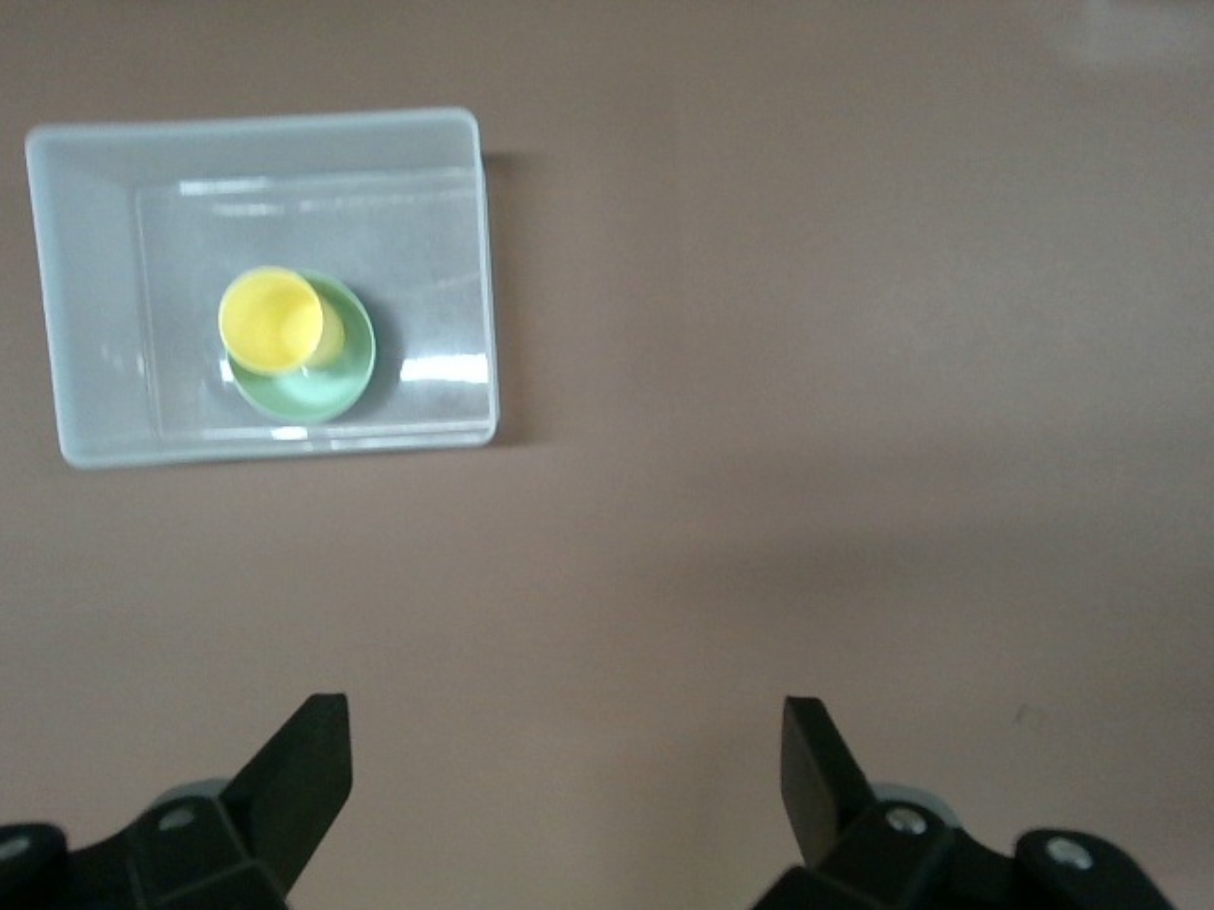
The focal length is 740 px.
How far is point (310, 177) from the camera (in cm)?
61.9
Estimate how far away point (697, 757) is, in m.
0.668
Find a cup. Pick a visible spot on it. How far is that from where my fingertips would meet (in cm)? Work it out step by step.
Where the fingertips would meet: pixel (566, 741), depth ≈ 16.4 cm
Cup: pixel (279, 327), depth ≈ 56.8 cm
Ahead = object depth - fingertip depth = 56.8 - 16.4 = 40.4 cm
Right of the fingertips ≈ -24.8 cm
Down from the fingertips ≈ -16.8 cm
Distance = √(ahead² + right² + down²) = √(40.4² + (-24.8)² + (-16.8)²) = 50.3 cm
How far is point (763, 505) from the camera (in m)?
0.651
